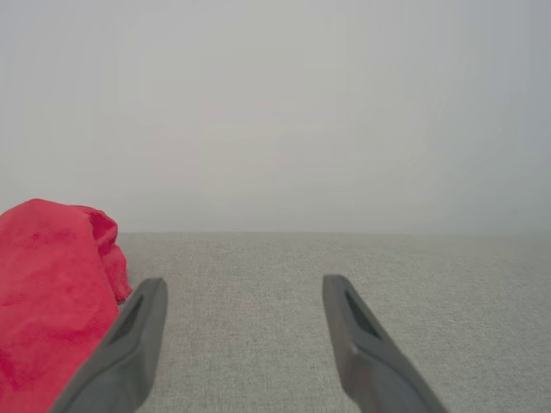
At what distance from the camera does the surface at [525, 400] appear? 24.2cm.
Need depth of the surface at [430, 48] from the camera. 59.7cm.
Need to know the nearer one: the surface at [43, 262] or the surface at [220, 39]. The surface at [43, 262].
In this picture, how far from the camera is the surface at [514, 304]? 33.5cm.
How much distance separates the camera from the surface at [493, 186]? 68.8cm.
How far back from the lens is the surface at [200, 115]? 58.7cm.
